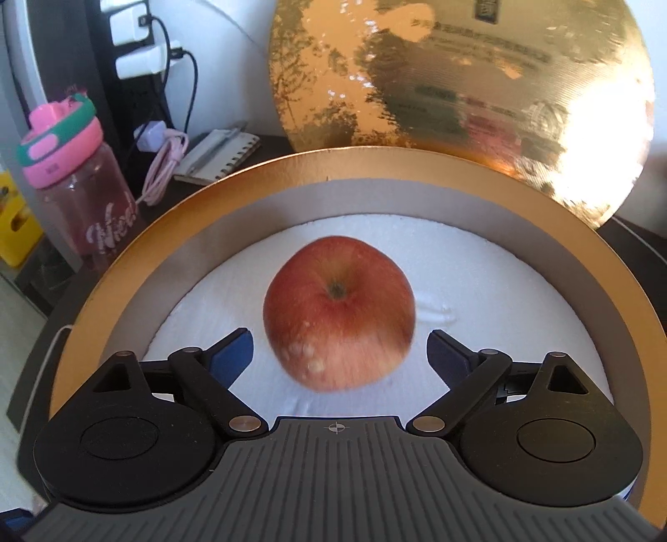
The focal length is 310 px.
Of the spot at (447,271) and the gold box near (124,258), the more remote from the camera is the spot at (447,271).
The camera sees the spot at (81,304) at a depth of 22.2 centimeters.
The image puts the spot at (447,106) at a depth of 22.1 centimeters.
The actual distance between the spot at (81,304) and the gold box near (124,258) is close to 14.5 centimeters.
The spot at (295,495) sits 4.0 centimeters from the camera.
